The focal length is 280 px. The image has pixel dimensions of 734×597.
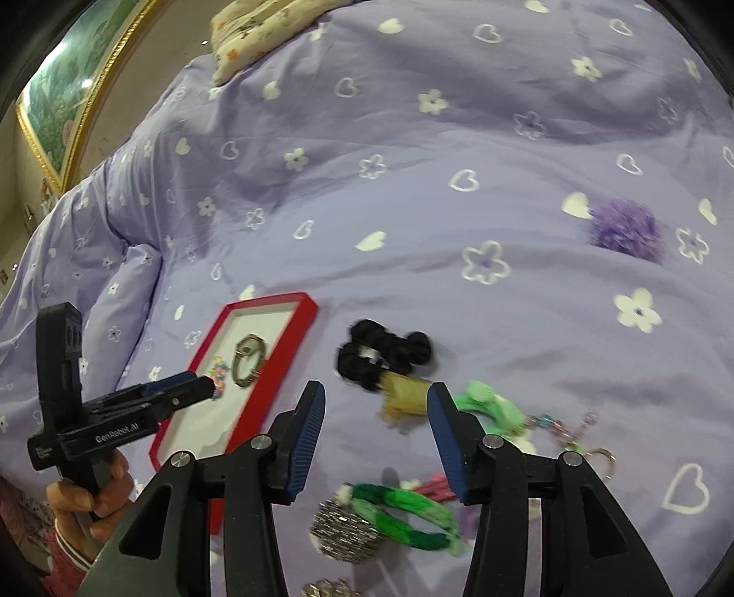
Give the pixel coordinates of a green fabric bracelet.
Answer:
(403, 514)

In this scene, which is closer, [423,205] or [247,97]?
[423,205]

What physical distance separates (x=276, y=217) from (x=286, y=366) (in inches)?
12.09

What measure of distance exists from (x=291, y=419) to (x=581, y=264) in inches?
9.34

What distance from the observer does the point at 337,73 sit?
0.333m

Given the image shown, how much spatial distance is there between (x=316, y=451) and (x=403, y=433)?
0.076m

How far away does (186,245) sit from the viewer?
1.870 feet

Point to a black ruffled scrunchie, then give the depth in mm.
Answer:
(380, 351), 226 mm

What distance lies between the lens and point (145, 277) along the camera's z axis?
630 millimetres

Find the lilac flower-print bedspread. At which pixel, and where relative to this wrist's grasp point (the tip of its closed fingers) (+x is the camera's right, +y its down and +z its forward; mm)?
[412,161], offset (56, -257, 233)

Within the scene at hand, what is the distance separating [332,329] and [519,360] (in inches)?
7.24

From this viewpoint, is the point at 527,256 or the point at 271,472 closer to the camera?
the point at 271,472

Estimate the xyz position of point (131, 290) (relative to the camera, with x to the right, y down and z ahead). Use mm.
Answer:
(-696, -70, 589)

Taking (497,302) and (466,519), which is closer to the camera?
(466,519)

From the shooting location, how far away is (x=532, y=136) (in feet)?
0.920

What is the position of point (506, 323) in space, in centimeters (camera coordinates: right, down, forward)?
(10.2, 0.7, 20.1)

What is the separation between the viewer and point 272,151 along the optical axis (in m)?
0.419

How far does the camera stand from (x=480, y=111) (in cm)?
29.8

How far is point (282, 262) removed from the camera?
0.409m

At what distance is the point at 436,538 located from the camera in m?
0.126
